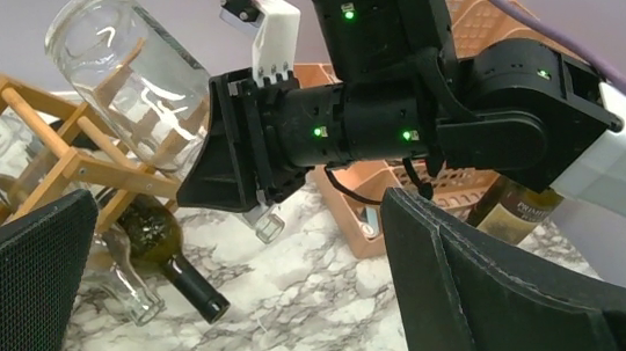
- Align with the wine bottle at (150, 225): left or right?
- left
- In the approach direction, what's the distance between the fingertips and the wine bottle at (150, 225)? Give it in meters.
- 0.185 meters
